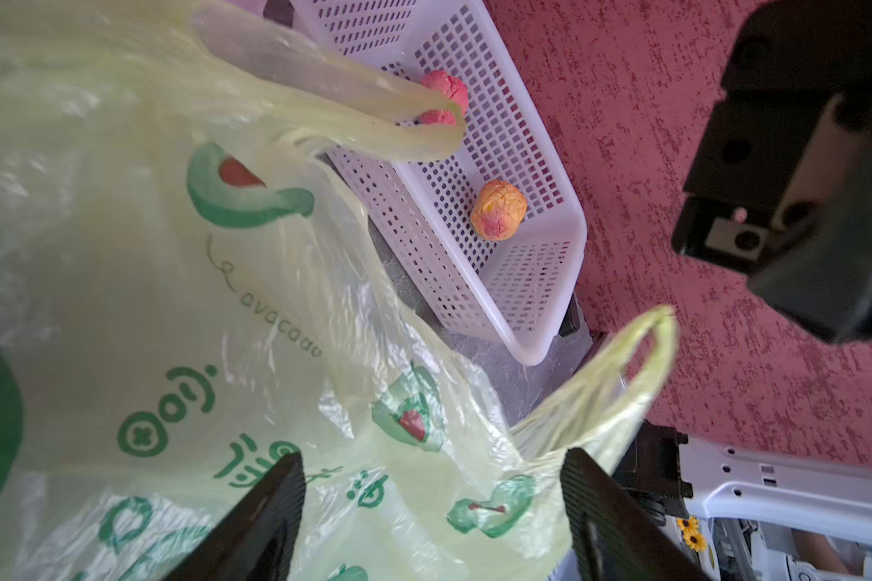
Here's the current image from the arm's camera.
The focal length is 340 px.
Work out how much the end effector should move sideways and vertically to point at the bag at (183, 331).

8.4 centimeters left and 2.0 centimeters up in the gripper's frame.

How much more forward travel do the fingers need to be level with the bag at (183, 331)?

3.2 centimeters or so.

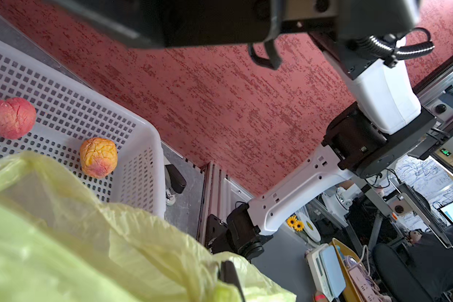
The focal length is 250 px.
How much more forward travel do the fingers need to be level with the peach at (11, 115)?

27.9 centimeters or so.

